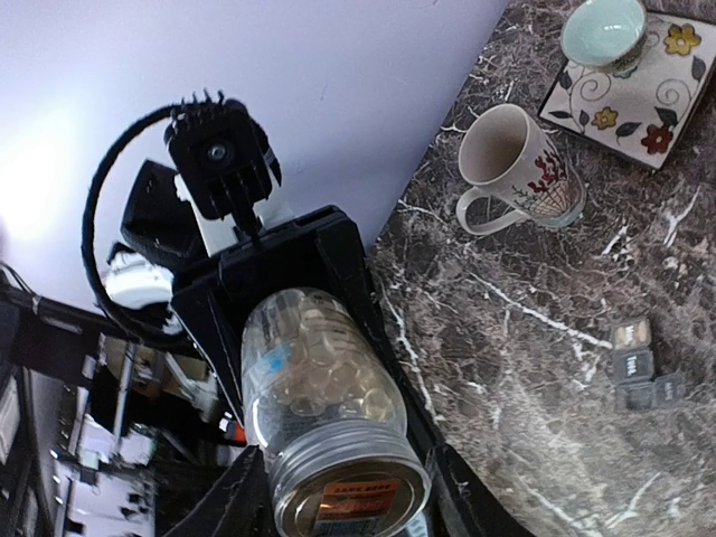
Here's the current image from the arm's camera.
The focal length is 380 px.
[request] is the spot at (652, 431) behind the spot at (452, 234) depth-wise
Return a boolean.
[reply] False
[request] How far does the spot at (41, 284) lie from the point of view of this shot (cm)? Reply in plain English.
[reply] I'd estimate 61.9 centimeters.
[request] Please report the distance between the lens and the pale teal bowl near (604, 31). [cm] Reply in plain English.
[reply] Around 33.2 centimeters.
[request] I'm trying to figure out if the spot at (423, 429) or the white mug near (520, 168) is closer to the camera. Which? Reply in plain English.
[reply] The white mug near (520, 168) is the nearer one.
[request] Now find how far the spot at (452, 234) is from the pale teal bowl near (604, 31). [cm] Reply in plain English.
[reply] Roughly 36.6 centimeters in a straight line.
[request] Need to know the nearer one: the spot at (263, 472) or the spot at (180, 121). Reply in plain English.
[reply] Closer: the spot at (263, 472)
